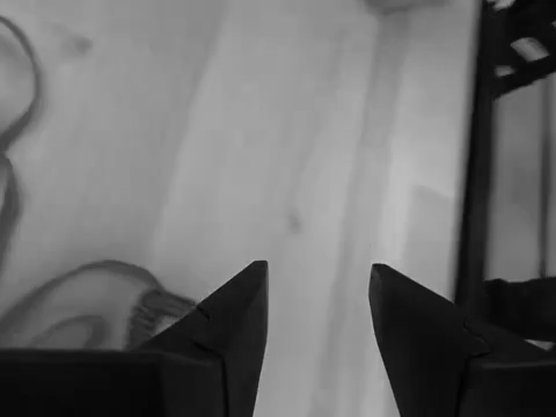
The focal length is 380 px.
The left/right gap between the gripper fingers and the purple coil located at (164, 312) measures 0.054 metres to the left.
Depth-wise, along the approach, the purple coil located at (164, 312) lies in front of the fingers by 0.024 metres.
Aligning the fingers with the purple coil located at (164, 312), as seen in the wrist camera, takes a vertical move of 0.029 metres down.
